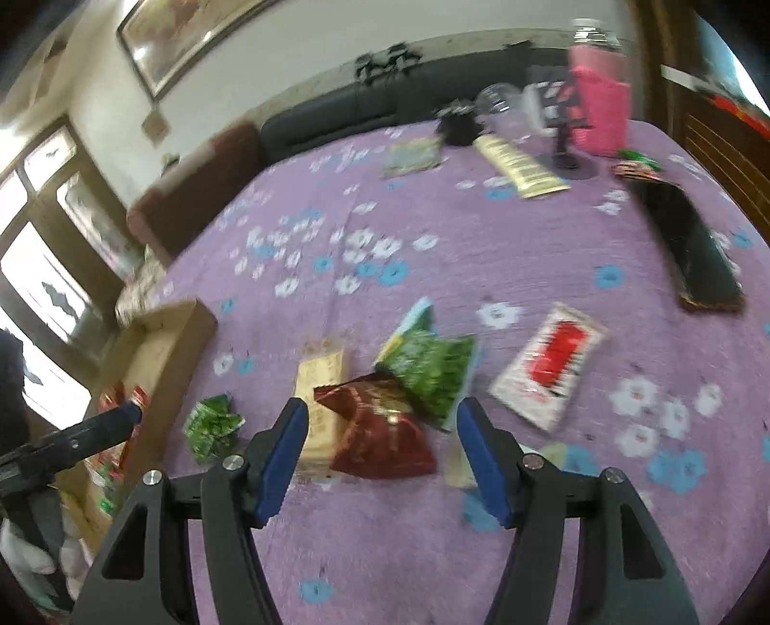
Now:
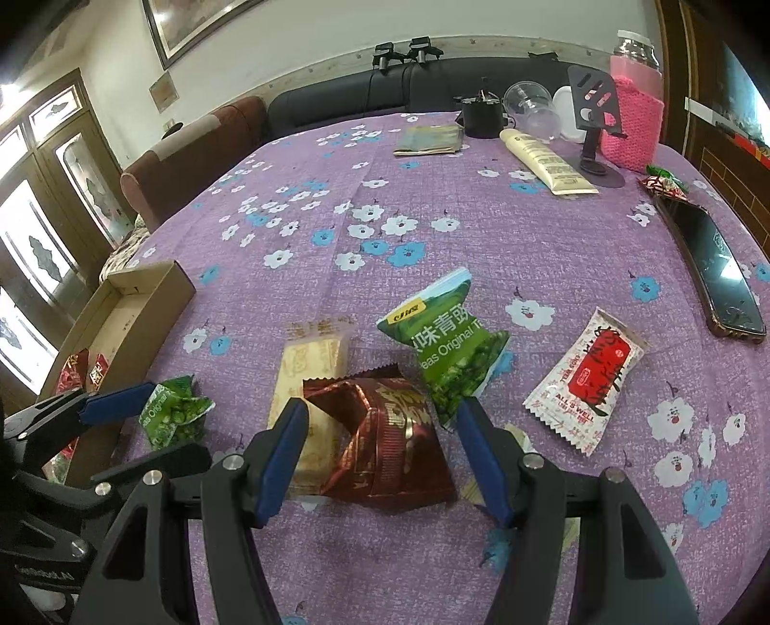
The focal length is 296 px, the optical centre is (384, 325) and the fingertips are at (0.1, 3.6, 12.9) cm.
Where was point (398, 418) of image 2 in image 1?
[383, 409]
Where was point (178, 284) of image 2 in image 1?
[202, 318]
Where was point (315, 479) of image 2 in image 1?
[327, 463]
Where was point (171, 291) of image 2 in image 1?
[197, 325]
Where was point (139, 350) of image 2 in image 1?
[174, 378]
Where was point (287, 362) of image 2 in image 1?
[302, 375]
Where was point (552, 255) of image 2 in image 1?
[520, 257]
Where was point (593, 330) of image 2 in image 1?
[551, 323]
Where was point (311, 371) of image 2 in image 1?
[320, 380]
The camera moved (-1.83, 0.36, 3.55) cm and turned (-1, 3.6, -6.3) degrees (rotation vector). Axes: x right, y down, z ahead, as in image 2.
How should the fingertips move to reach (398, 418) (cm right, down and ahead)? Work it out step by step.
Match in image 1: (383, 409)
Lens distortion: small
Corrected for the turn = (383, 409) rotated by (1, -3.6, 6.3) degrees = (356, 402)
Shift in x = 356 - 398 = -42 px
Pixels from centre = 356 - 384 = -28 px
Depth = (focal length * move right - pixels from centre * move ahead) / shift = (296 * (-1.83) - (-28) * 3.55) / (-42) = (-541.68 - (-99.4)) / (-42) = -442.28 / (-42) = 10.5 cm
Right of the camera = (x - centre x) * depth / focal length = (398 - 384) * 10.5 / 296 = 0.5 cm
Down from the camera = (y - centre y) * depth / focal length = (418 - 325) * 10.5 / 296 = 3.3 cm
From the fingertips = (right, down, depth) - fingertips = (0.5, 3.3, 10.5) - (0.1, 3.6, 12.9) = (0.4, -0.3, -2.4) cm
If I closed now, would that point be between the fingertips? yes
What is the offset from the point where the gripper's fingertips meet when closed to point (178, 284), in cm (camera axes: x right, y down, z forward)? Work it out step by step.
Match in image 1: (202, 318)
Lens distortion: too large to triangulate
Depth ~ 21.3 cm
Right of the camera ~ -18.1 cm
Down from the camera ~ -3.6 cm
From the fingertips = (right, down, depth) - fingertips = (-18.1, -3.6, 21.3) - (0.1, 3.6, 12.9) = (-18.2, -7.2, 8.4) cm
If I closed now, would that point be between the fingertips? no
